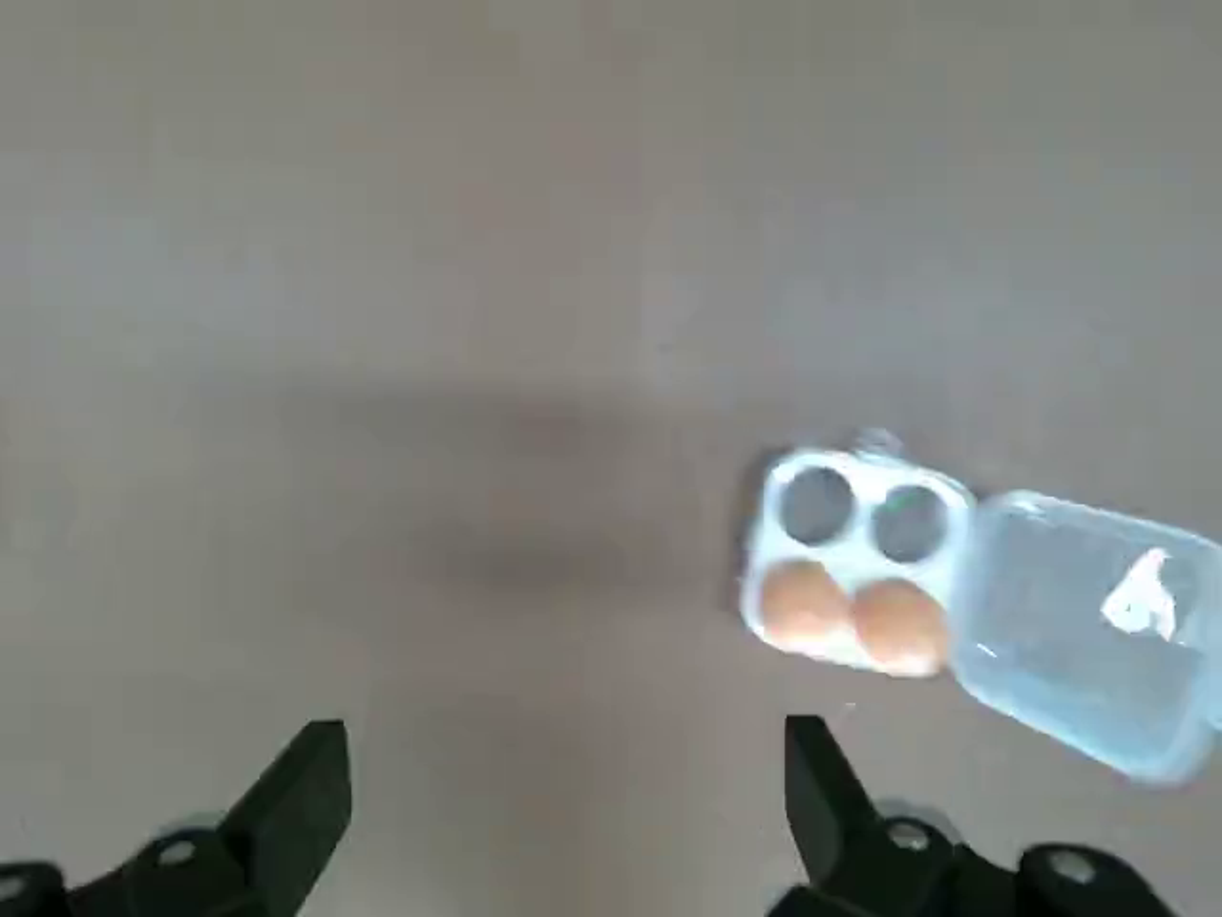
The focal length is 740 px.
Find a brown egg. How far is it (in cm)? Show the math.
Position in the image: (804, 606)
Edges: (786, 562), (816, 641)
Size in pixels = √((816 - 786)² + (641 - 562)²) = 85 px
True size ≈ 4.1 cm
Distance = focal length · true size / size in pixels = 740 · 4.1 / 85 = 35.7 cm
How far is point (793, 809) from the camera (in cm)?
12.8
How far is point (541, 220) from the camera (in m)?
0.400
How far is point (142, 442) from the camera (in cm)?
44.0
